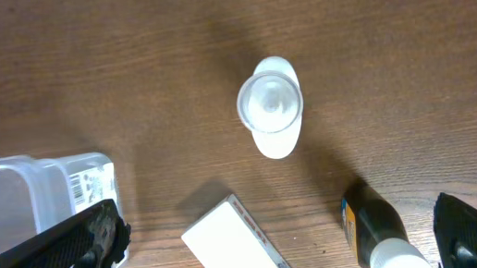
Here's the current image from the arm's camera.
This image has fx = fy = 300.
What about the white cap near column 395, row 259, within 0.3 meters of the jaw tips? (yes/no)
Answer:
yes
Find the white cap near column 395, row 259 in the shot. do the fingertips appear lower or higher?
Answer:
higher
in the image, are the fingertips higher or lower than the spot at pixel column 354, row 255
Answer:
higher
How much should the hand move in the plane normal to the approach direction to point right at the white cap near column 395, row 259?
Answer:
0.070 meters right and 0.070 meters down
